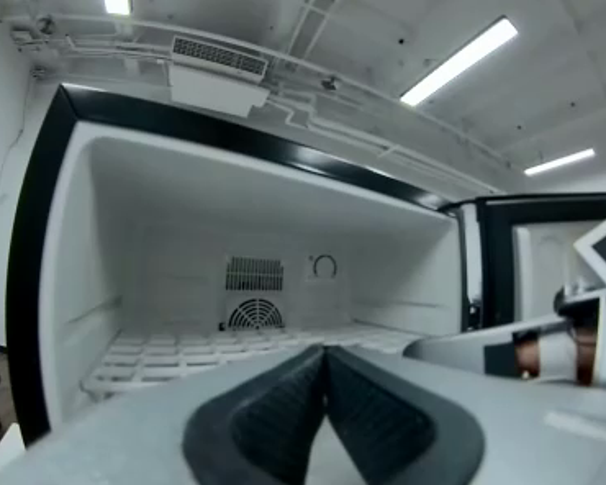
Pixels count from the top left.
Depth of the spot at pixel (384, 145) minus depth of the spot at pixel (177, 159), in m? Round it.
2.8 m.

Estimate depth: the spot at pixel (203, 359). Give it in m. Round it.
0.2 m.

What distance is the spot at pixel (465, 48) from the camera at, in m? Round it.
1.4 m.

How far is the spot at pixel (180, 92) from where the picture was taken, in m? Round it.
2.2 m.

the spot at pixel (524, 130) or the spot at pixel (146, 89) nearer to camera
The spot at pixel (146, 89).

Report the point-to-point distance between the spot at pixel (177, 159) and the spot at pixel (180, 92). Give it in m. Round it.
2.9 m.

